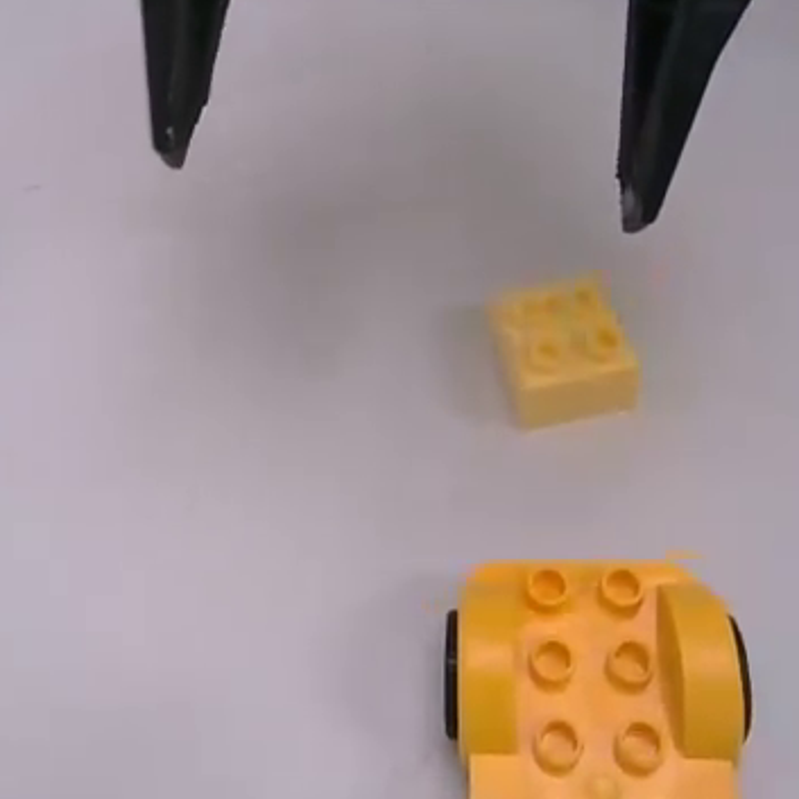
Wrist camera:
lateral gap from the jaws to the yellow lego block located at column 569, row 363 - 1.8 inches to the right
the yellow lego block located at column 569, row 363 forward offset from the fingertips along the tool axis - 5.4 inches
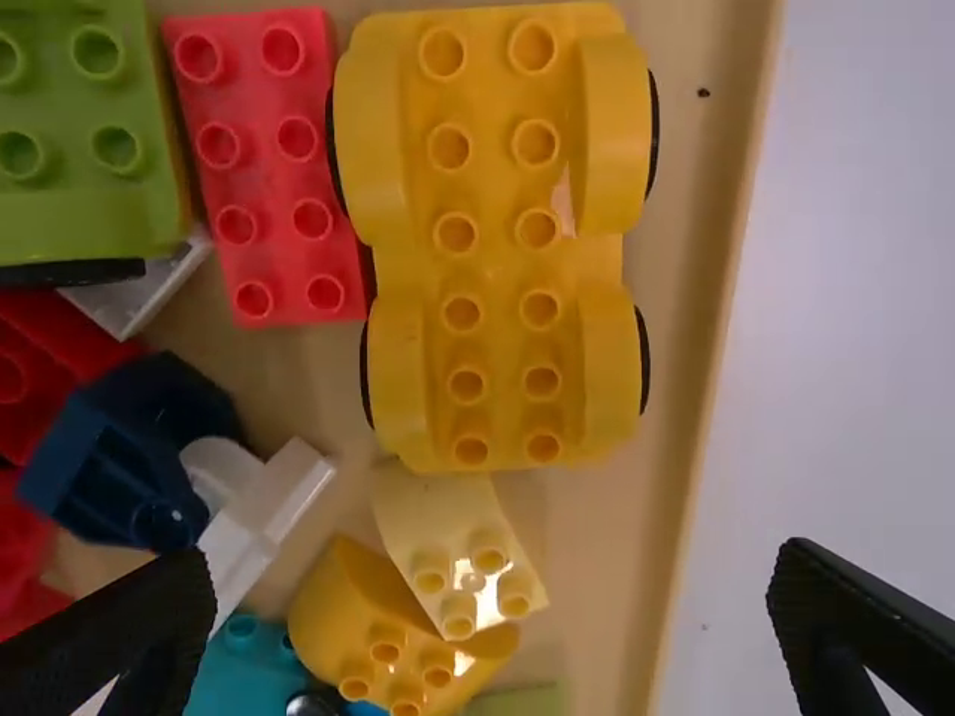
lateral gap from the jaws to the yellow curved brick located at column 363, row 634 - 1.4 inches to the left
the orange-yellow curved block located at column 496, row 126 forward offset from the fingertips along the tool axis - 1.9 inches
